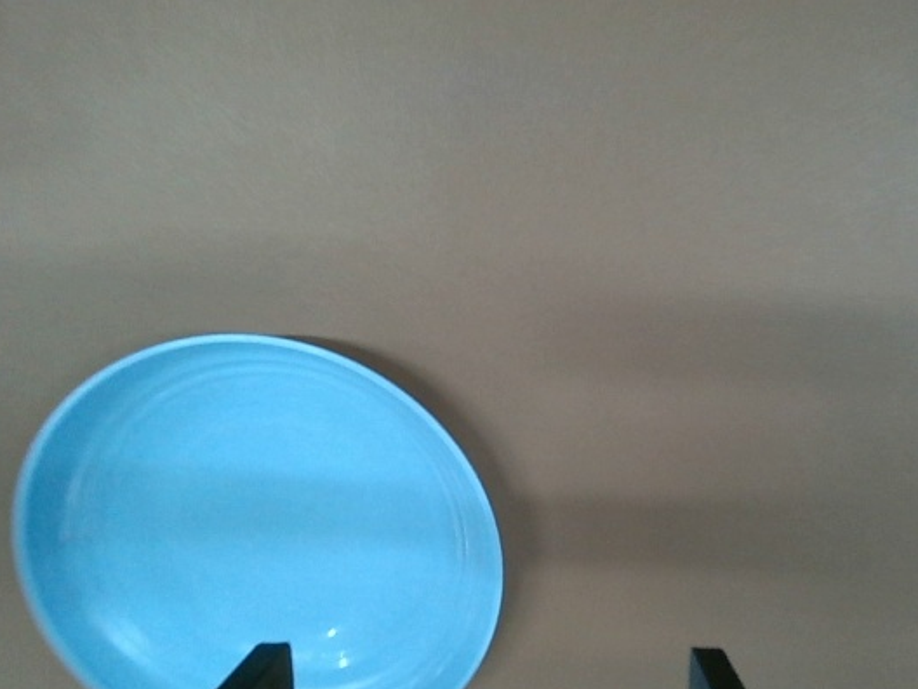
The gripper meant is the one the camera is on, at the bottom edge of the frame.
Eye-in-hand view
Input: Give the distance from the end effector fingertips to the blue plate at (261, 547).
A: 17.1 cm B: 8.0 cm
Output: A: 17.1 cm
